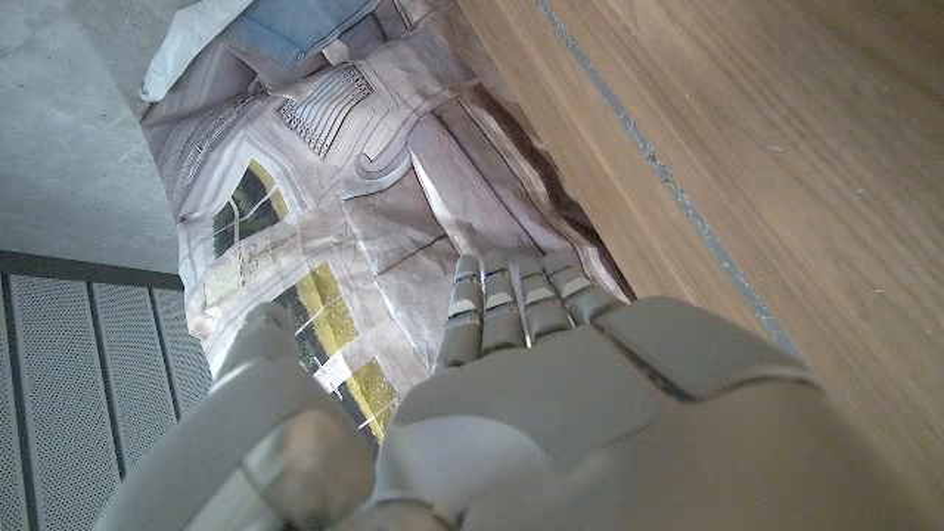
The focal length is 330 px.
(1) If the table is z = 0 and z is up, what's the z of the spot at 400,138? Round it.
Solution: Roughly 22 centimetres.
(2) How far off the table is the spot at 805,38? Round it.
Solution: Roughly 0 centimetres.
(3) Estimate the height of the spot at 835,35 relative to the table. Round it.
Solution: Roughly 0 centimetres.
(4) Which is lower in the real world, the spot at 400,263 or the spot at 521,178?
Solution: The spot at 521,178.
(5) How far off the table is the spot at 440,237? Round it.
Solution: Roughly 24 centimetres.
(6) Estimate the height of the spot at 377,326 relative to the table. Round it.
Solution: Roughly 39 centimetres.
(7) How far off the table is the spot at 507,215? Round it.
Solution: Roughly 12 centimetres.
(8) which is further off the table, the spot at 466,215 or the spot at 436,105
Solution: The spot at 466,215.
